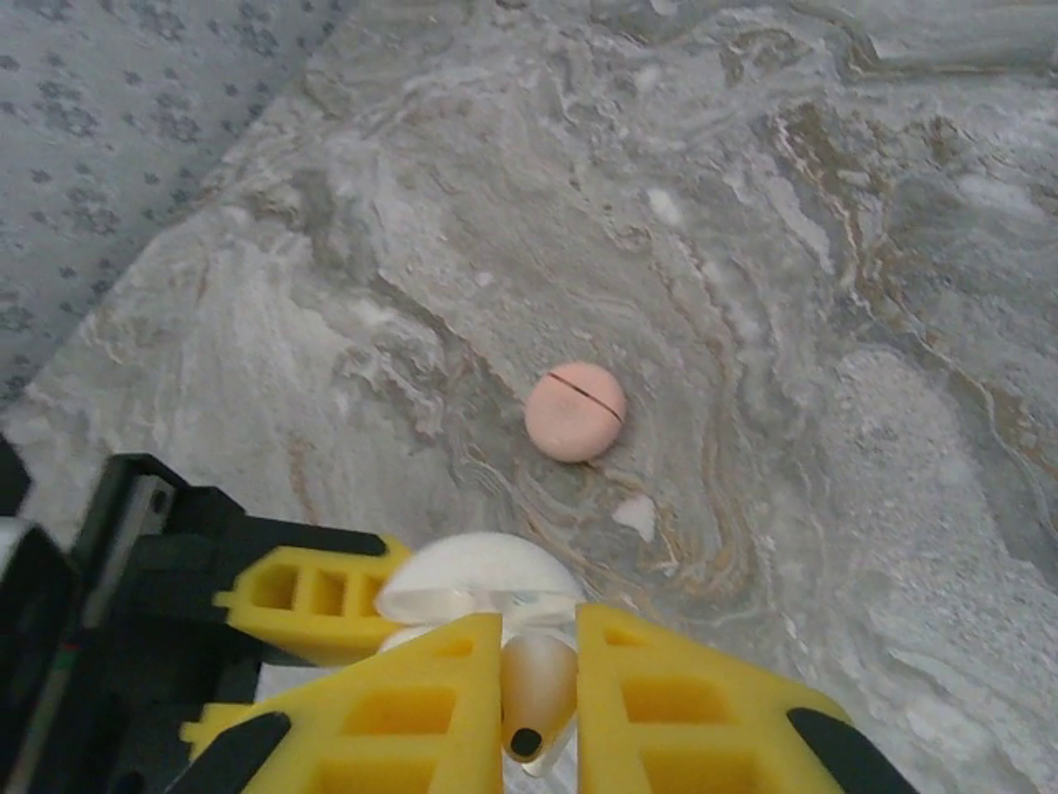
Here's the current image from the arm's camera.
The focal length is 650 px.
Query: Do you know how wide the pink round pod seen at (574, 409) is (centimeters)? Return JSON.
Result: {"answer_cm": 4.9}
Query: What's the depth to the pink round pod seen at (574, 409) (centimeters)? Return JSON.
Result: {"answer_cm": 30.6}
